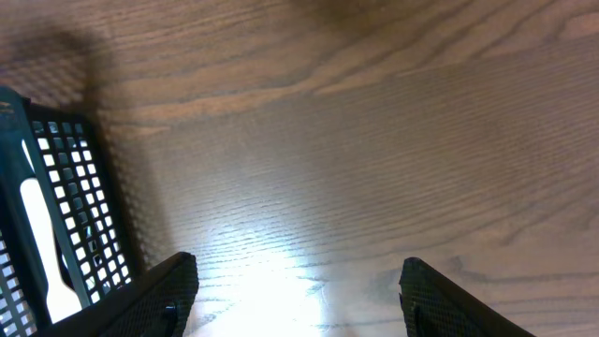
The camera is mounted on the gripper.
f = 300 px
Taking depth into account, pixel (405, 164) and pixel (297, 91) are 0.121 m apart.
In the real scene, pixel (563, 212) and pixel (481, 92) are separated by 0.142 m, point to point.
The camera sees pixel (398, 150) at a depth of 0.282 m.
